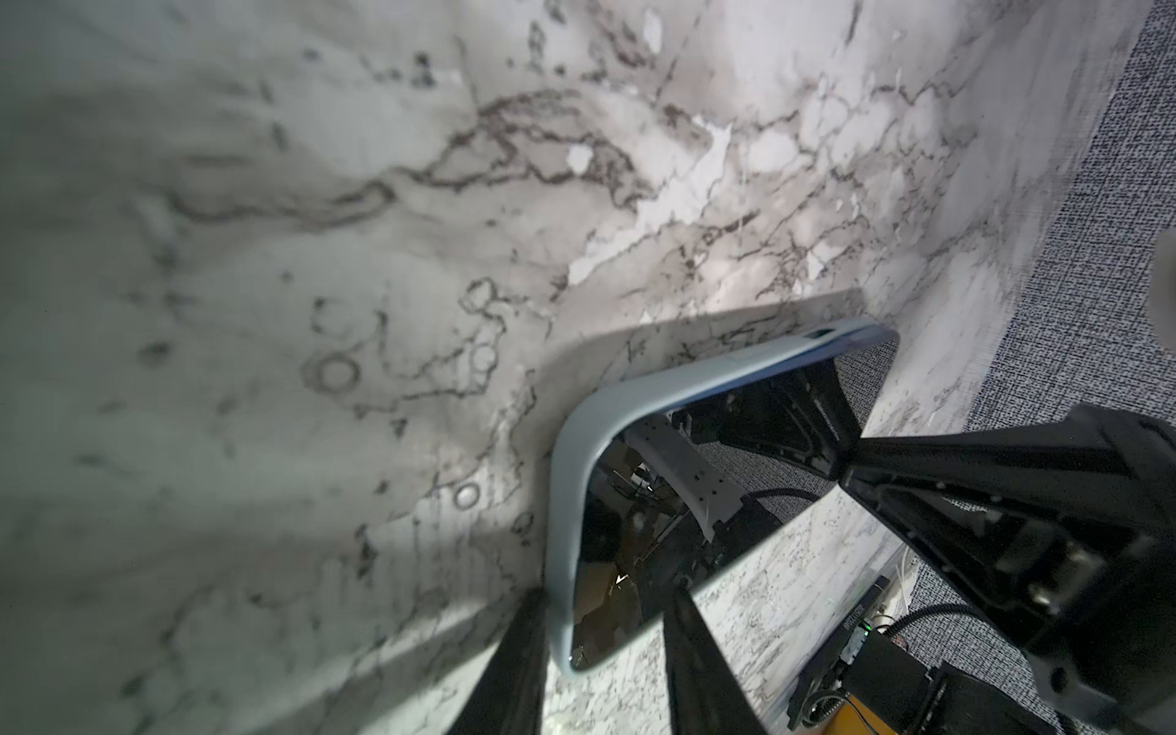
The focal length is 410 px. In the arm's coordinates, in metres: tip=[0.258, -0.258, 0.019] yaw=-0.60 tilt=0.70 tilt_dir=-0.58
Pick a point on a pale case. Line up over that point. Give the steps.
Pale case: at (573, 459)
Where the gripper would land: (592, 606)
Error right in the picture ≈ -0.003 m
Error up in the picture ≈ 0.039 m
Picture right, in the arm's axes = (cos(yaw), sin(yaw)) = (cos(-0.60), sin(-0.60)) = (0.825, -0.565)
Picture up, in the arm's axes = (-sin(yaw), cos(yaw)) = (0.565, 0.825)
Move = error right × picture right + error up × picture up = -0.003 × (0.825, -0.565) + 0.039 × (0.565, 0.825) = (0.020, 0.034) m
Target = tip + move = (0.258, -0.258) + (0.020, 0.034) = (0.278, -0.224) m
Length of the move = √(0.020² + 0.034²) = 0.039 m
Lined up to begin with (within 0.02 m)? 0.039 ≥ 0.02, so no
